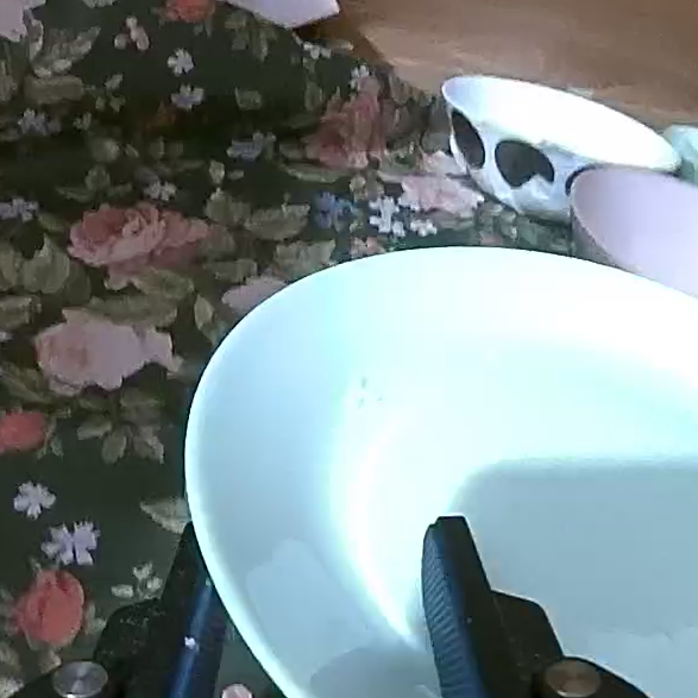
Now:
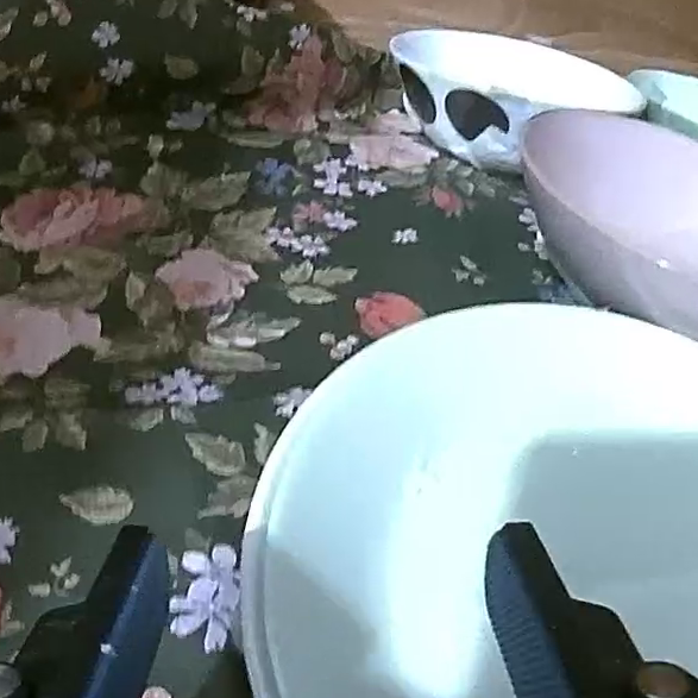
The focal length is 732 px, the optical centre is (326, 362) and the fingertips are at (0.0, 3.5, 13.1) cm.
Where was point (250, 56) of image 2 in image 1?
[313, 92]
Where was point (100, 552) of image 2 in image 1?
[173, 551]
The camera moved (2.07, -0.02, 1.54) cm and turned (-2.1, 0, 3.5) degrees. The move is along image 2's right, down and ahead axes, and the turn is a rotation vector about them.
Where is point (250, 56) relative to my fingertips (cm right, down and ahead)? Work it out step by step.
Match in image 1: (313, 92)
Lens distortion: too large to triangulate
Estimated depth ≈ 31.6 cm
Right of the camera ≈ -3.5 cm
Down from the camera ≈ -14.1 cm
Offset = (right, down, depth) − fingertips = (-3.5, -14.1, 31.6) − (0.0, 3.5, 13.1) = (-3.5, -17.6, 18.5) cm
Is that point where the fingertips would close? no
